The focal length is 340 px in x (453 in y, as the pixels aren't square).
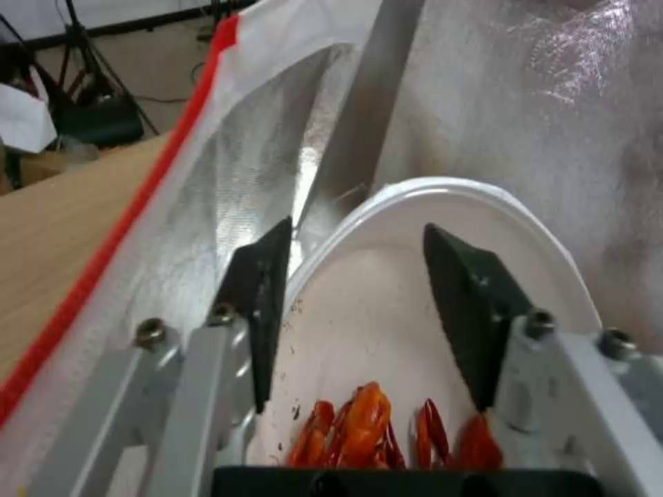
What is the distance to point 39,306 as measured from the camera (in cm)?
35.0

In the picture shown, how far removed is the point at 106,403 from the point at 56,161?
5.634 feet

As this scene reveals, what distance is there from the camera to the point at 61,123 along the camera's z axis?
1.612 m

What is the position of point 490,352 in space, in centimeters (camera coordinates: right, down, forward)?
(4.0, 1.9, 8.4)

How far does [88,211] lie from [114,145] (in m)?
1.563

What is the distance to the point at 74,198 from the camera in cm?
43.6

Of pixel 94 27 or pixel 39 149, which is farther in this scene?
pixel 94 27

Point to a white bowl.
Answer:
(442,206)

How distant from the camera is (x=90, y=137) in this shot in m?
1.628

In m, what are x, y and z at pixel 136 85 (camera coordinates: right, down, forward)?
(-1.203, -0.767, 2.054)

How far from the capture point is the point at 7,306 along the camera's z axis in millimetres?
345

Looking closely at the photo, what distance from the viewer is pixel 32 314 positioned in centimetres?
34.4

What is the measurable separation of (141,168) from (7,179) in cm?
119.0

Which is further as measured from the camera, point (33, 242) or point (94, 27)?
point (94, 27)

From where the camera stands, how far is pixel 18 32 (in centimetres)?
196.6

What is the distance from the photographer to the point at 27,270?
37.0 cm

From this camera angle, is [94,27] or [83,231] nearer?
[83,231]

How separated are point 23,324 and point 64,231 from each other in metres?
0.101
